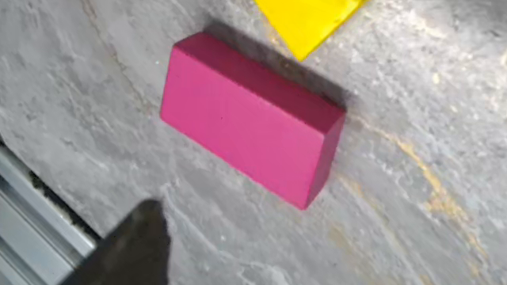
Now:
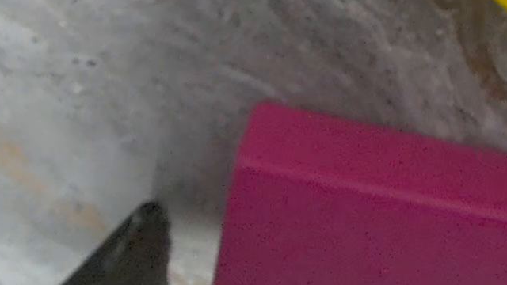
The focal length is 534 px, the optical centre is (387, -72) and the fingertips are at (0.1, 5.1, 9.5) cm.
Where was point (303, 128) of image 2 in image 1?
[192, 34]
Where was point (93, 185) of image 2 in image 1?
[116, 37]
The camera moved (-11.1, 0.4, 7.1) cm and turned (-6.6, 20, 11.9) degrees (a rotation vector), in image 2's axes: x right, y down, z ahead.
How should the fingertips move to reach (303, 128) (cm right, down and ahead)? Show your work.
Match in image 1: (192, 34)
Lens distortion: small
Without the rotation = (192, 34) rotated by (6.6, -20, -11.9) degrees = (-25, 53)
Disparity in x = -25 - 303 = -328 px
Pixels from centre = -25 - 387 = -412 px
Depth = (focal length * move right - pixels from centre * move ahead) / disparity = (534 * (-11.1) - (-412) * 7.1) / (-328) = (-5927.4 - (-2925.2)) / (-328) = -3002.2 / (-328) = 9.2 cm
Right of the camera: about -1.4 cm
Down from the camera: about 3.2 cm
Offset = (right, down, depth) - fingertips = (-1.4, 3.2, 9.2) - (0.1, 5.1, 9.5) = (-1.5, -1.9, -0.3) cm
Between the fingers? no
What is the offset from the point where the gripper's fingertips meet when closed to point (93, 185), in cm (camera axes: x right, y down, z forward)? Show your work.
Match in image 1: (116, 37)
Lens distortion: small
Without the rotation = (116, 37) rotated by (6.6, -20, -11.9) degrees = (-135, 85)
Disparity in x = -135 - 93 = -228 px
Pixels from centre = -135 - 387 = -522 px
Depth = (focal length * move right - pixels from centre * move ahead) / disparity = (534 * (-11.1) - (-522) * 7.1) / (-228) = (-5927.4 - (-3706.2)) / (-228) = -2221.2 / (-228) = 9.7 cm
Right of the camera: about -5.4 cm
Down from the camera: about 4.4 cm
Offset = (right, down, depth) - fingertips = (-5.4, 4.4, 9.7) - (0.1, 5.1, 9.5) = (-5.5, -0.7, 0.2) cm
Between the fingers? no
